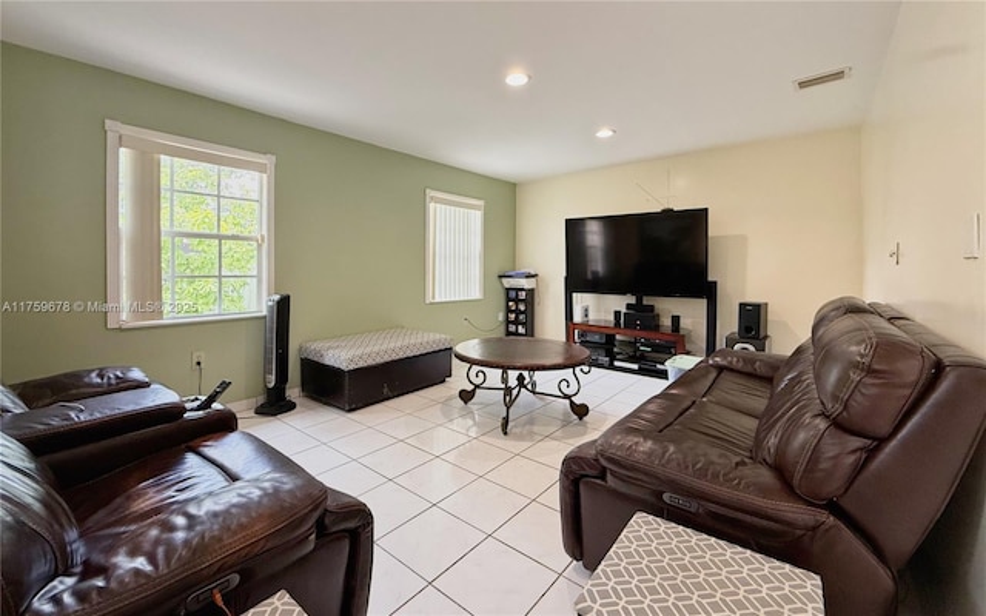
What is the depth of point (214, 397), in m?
1.953
